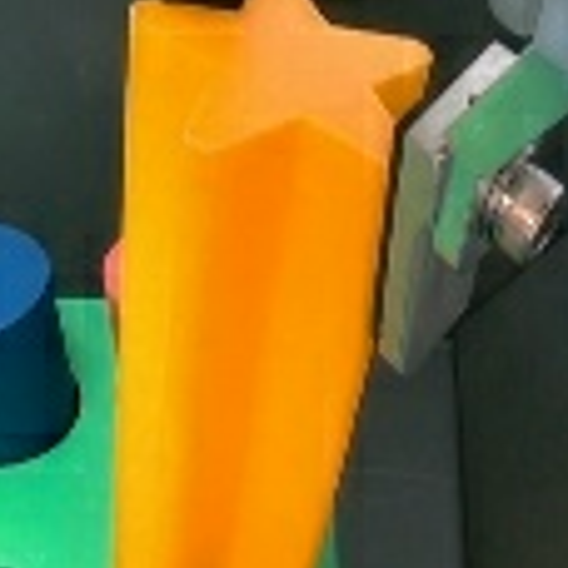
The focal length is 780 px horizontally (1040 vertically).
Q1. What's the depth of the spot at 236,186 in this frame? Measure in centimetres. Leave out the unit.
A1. 12.5

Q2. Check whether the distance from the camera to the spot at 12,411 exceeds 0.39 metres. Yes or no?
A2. No.

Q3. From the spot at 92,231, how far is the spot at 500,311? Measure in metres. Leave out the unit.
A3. 0.182

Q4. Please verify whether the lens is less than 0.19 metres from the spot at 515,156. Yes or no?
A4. Yes.

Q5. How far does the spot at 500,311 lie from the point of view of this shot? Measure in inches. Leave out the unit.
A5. 13.4

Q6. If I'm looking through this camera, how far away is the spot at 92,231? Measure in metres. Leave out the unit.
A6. 0.348

